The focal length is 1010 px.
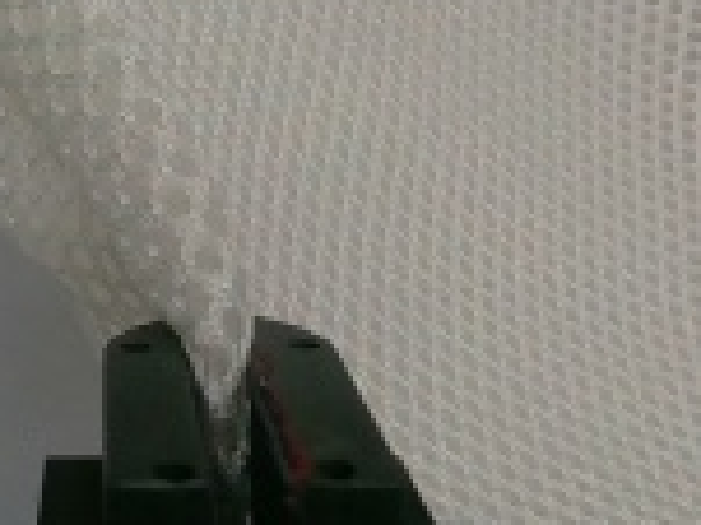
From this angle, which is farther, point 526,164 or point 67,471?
point 526,164

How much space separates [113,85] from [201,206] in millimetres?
19

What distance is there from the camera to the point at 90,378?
0.156m

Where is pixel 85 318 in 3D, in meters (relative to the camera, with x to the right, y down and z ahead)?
(-0.035, 0.007, 0.132)

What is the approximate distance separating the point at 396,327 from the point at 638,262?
0.179 feet

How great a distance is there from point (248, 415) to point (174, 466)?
0.019 metres

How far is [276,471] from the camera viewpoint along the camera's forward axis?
0.085 m

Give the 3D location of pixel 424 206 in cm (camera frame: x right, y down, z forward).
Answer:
(1.2, -1.0, 19.4)

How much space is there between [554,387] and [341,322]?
41 mm

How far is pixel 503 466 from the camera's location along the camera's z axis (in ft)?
0.584

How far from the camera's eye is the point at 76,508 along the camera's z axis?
0.081 m

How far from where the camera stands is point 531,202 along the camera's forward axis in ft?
0.673

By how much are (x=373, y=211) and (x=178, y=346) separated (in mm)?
90

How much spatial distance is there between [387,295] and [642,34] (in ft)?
0.299

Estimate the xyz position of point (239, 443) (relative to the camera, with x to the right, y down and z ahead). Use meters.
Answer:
(-0.011, 0.018, 0.097)

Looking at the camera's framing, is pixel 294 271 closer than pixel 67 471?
No

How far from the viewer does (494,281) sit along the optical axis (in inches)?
7.60

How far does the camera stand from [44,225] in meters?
0.130

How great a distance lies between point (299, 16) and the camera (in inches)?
7.93

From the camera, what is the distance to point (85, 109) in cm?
11.9
